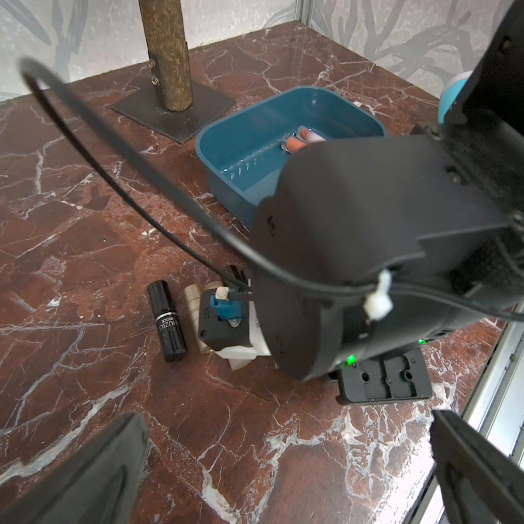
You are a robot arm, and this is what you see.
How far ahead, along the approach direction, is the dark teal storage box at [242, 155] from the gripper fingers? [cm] 38.5 centimetres.
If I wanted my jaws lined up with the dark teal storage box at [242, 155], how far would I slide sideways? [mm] My estimate is 63 millimetres to the left.
